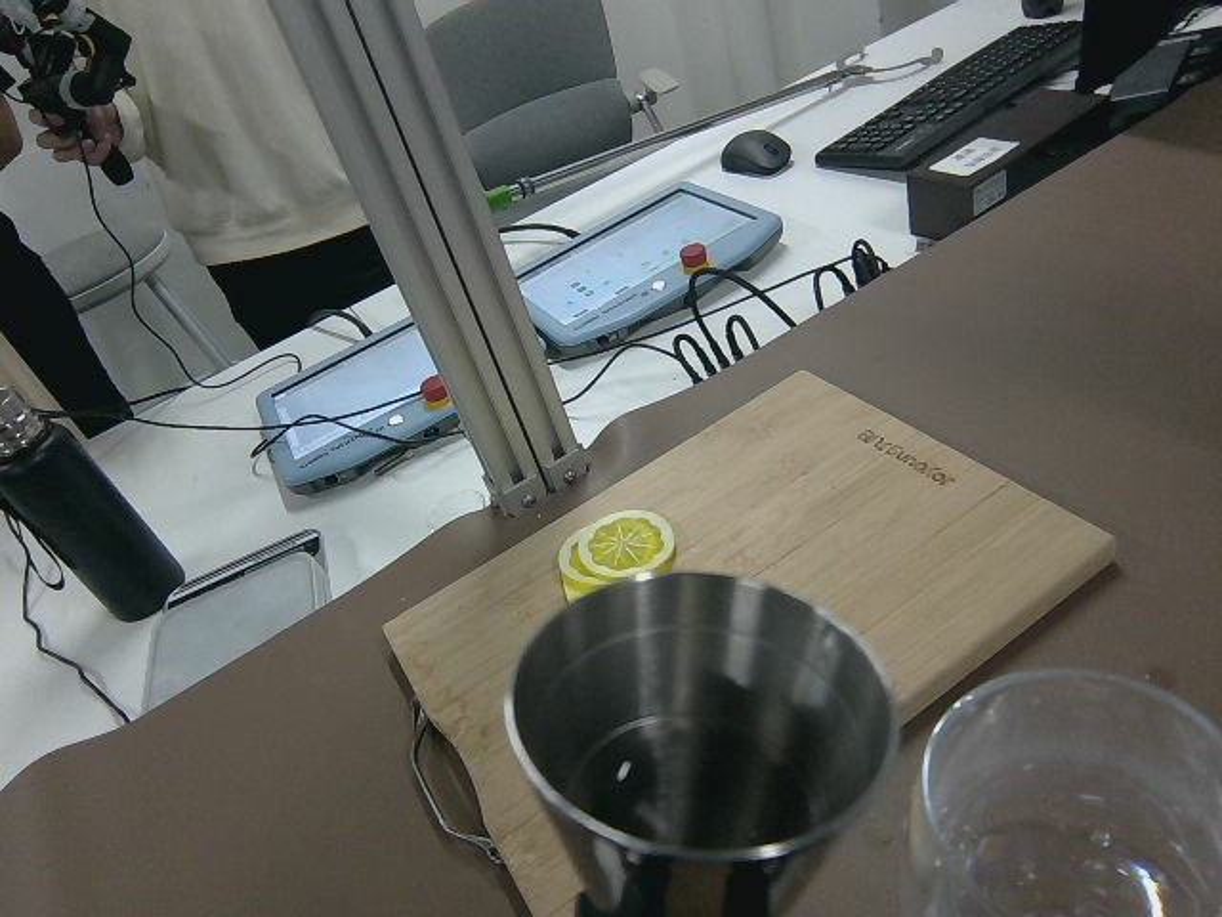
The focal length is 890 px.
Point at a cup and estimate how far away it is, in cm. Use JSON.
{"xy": [701, 726], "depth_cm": 19.4}
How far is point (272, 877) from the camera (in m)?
0.441
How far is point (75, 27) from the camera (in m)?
0.904
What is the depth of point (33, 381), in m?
1.011
